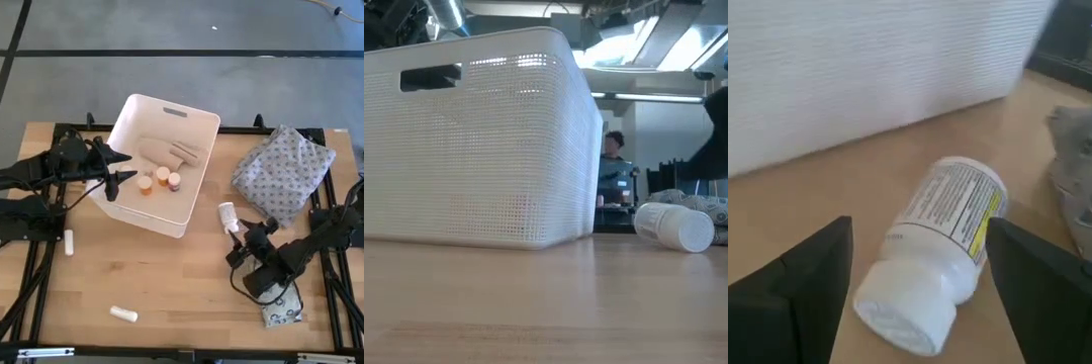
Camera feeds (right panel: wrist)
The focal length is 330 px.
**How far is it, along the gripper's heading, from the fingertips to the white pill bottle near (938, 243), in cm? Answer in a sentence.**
The axial distance from the jaws to the white pill bottle near (938, 243) is 2.5 centimetres.

